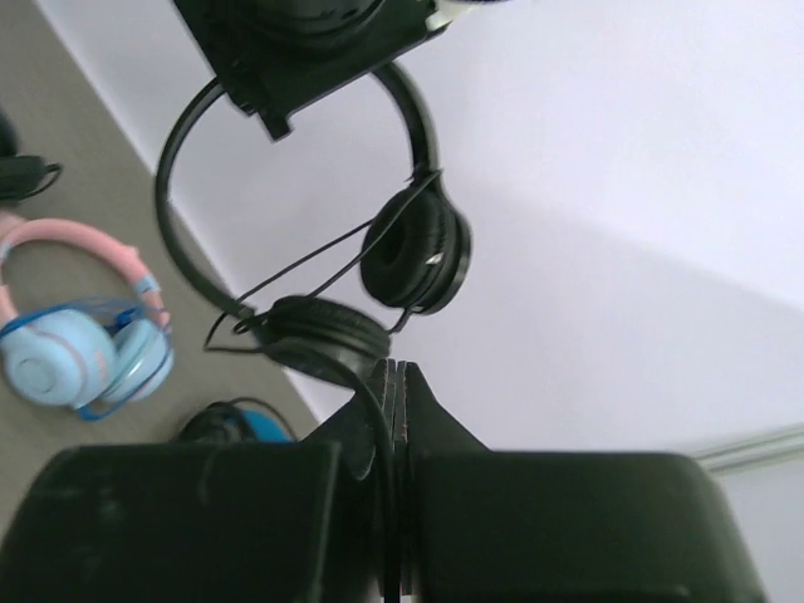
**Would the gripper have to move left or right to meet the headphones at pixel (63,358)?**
left

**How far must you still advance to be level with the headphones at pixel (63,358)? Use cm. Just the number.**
14.6

